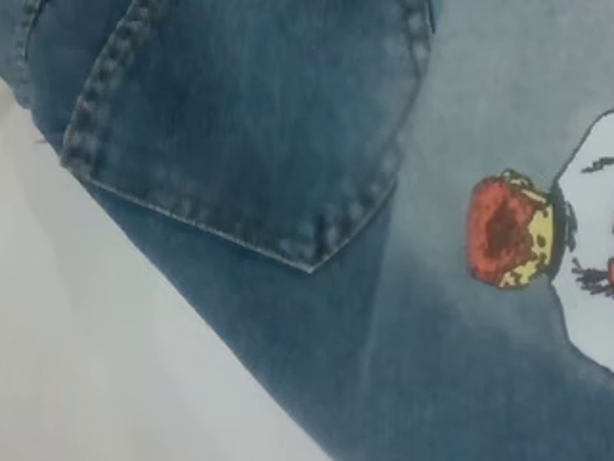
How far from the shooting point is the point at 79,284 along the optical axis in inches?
19.19

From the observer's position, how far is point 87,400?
487 mm

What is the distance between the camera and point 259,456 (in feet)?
1.266

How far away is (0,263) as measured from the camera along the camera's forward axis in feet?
1.804

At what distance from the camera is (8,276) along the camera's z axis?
54.4cm

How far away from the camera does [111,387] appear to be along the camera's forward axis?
46.7 centimetres
